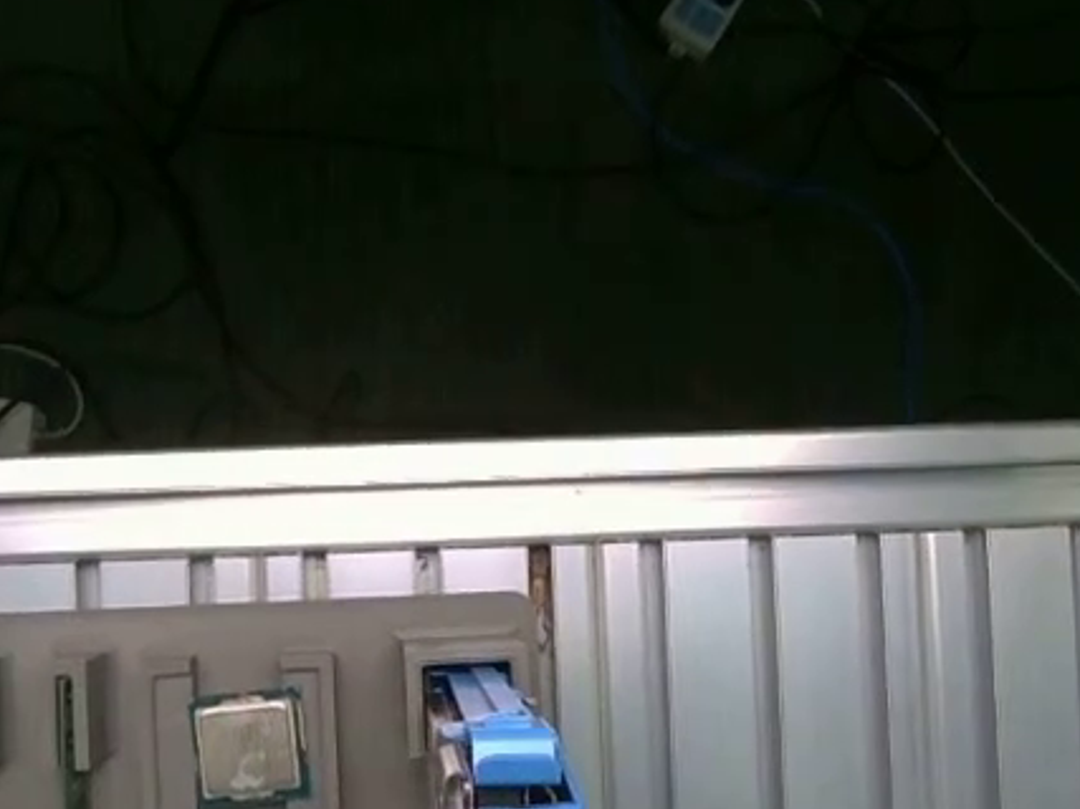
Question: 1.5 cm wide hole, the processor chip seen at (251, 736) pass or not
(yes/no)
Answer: No.

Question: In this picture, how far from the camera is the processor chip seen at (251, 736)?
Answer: Approx. 329 mm.

